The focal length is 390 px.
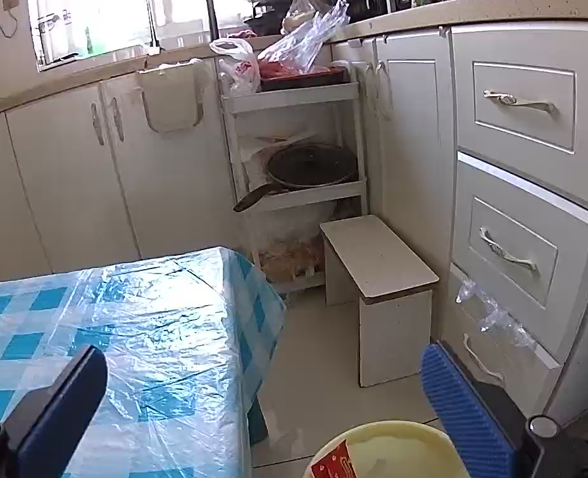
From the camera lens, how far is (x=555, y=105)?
38.3 cm

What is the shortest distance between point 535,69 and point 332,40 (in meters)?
0.839

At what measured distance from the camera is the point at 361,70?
3.164 feet

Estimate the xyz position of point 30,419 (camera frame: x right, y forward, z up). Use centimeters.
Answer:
(-5.8, 6.6, -4.1)

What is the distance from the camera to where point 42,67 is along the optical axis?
1.414 meters

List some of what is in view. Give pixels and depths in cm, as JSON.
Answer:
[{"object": "stool", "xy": [382, 266], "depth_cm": 84.0}, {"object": "shelf rack", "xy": [296, 95], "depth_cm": 95.7}, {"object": "bin", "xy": [430, 449], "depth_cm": 44.1}]

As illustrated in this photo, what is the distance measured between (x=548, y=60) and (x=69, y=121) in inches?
49.80

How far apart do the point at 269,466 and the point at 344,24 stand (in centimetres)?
109.9

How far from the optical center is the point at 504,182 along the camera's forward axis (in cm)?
52.4

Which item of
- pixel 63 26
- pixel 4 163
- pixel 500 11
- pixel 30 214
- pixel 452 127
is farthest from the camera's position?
pixel 63 26

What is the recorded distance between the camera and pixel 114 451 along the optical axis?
271mm

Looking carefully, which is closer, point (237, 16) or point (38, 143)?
point (38, 143)

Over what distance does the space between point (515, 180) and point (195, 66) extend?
86.2 centimetres

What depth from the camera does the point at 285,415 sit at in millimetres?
800

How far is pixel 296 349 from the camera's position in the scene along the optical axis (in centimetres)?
99.8

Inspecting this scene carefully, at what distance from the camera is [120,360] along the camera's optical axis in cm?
38.4

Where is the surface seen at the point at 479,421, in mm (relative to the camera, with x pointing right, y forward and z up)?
(44, 76, -42)

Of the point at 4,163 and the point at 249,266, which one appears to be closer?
the point at 249,266
